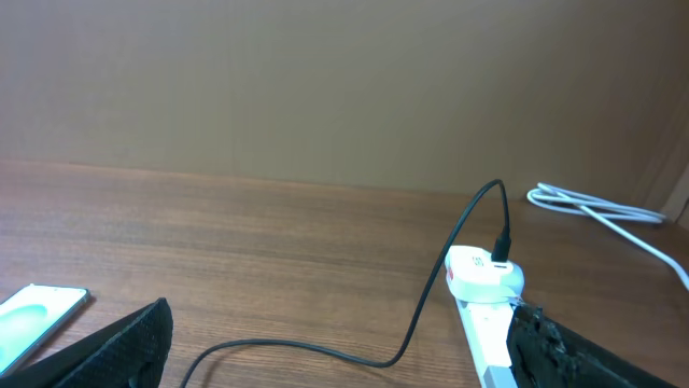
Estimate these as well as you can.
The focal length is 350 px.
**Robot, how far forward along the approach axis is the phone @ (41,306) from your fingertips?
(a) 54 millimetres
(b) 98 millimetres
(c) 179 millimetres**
c

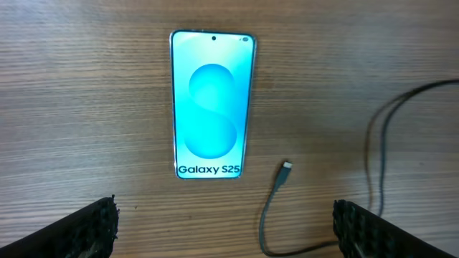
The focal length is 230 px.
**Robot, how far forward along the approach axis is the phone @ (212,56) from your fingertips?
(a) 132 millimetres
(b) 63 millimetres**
a

